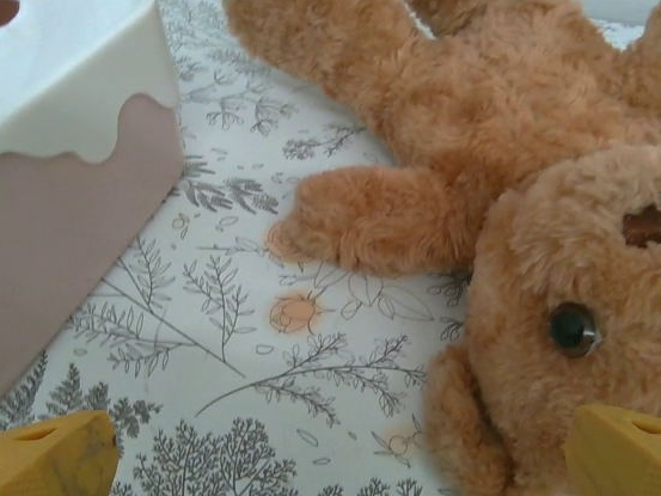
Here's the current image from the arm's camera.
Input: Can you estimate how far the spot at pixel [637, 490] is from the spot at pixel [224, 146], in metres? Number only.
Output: 0.234
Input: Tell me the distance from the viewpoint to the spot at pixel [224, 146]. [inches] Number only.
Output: 10.2
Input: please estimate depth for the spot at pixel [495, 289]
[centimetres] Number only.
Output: 15.5
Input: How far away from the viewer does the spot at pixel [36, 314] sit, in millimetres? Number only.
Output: 168
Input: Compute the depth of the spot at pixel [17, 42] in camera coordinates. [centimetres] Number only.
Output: 15.6
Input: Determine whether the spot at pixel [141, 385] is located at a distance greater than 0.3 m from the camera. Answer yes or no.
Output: No
